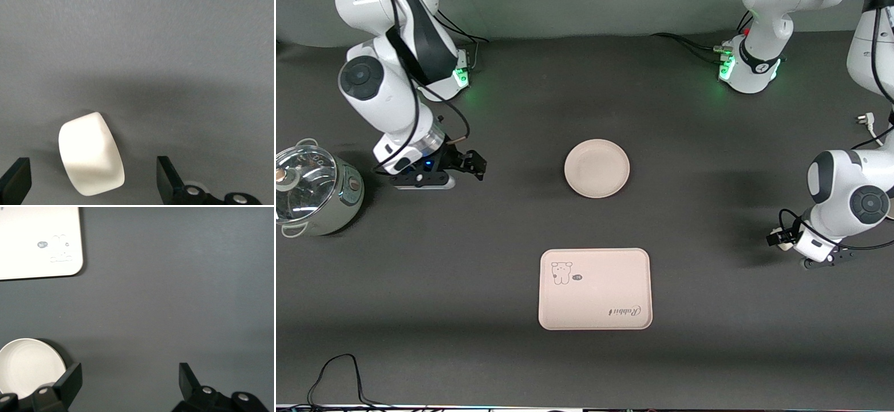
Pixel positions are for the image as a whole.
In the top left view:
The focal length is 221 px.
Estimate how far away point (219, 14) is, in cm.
16.0
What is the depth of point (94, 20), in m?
0.167
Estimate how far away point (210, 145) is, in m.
0.182
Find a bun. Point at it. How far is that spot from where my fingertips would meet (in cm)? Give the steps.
Where the fingertips would meet: pixel (94, 171), depth ≈ 16.4 cm
Bun: pixel (92, 154), depth ≈ 15.4 cm
Ahead = object depth - fingertip depth = 15.4 - 16.4 = -1.0 cm
Right of the fingertips ≈ -0.1 cm
Down from the fingertips ≈ -1.6 cm
Total distance = √(ahead² + right² + down²) = √((-1.0)² + (-0.1)² + (-1.6)²) = 1.9 cm
